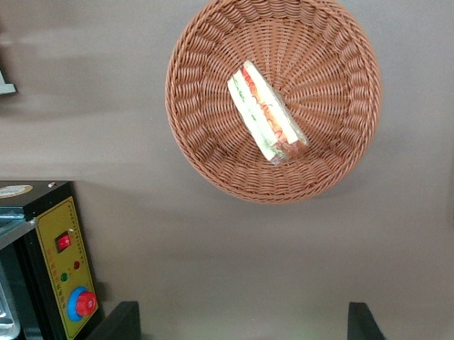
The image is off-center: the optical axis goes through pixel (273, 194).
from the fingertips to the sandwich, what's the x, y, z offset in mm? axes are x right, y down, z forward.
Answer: (4, -157, 285)
